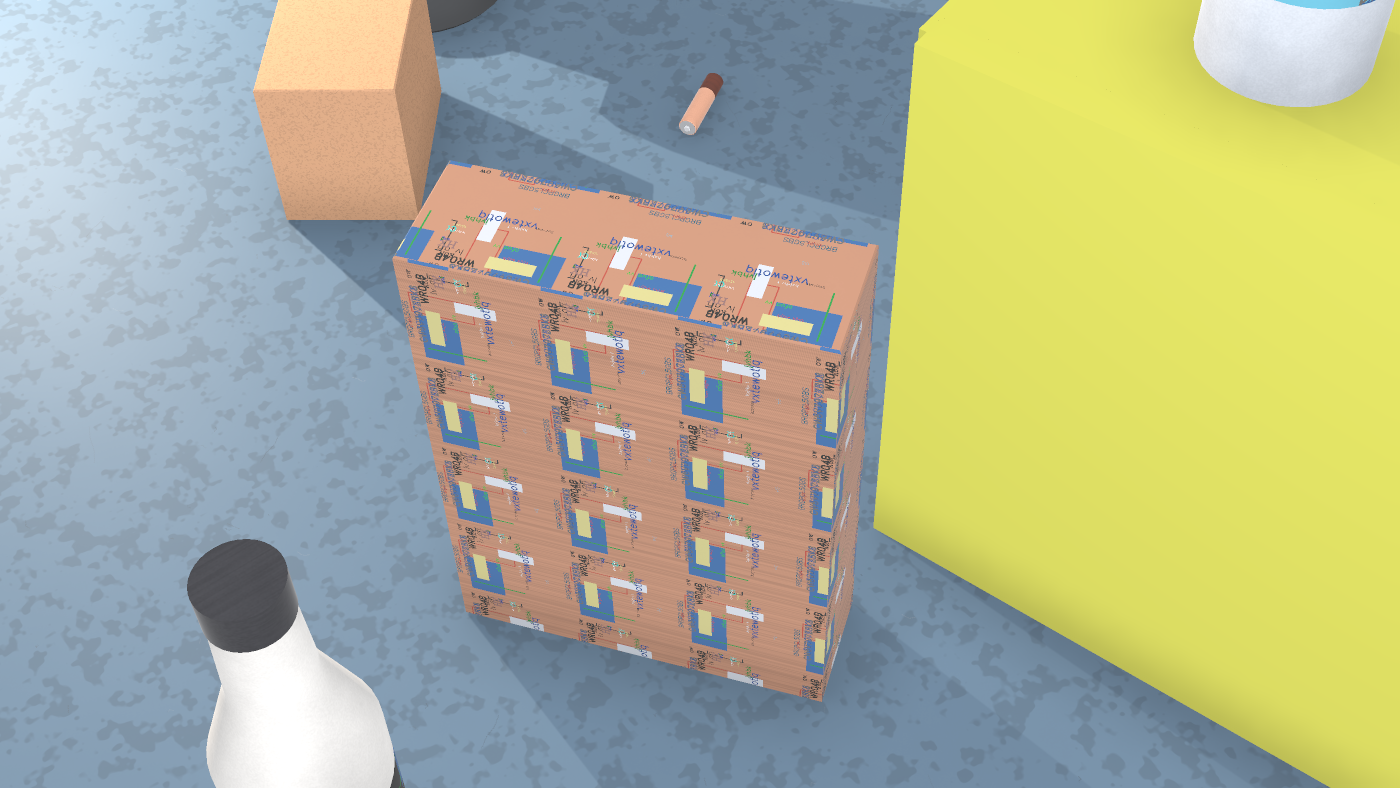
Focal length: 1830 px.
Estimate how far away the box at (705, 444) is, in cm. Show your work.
True size: about 17.4 cm
Edges: (419, 388), (861, 475)
Apparent size = sqrt((861 - 419)^2 + (475 - 388)^2) = 450 px
Depth = focal length * true size / apparent size = 1830 * 17.4 / 450 = 70.8 cm
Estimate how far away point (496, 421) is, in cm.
70.2
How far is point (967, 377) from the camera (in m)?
0.730
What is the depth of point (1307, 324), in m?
0.601
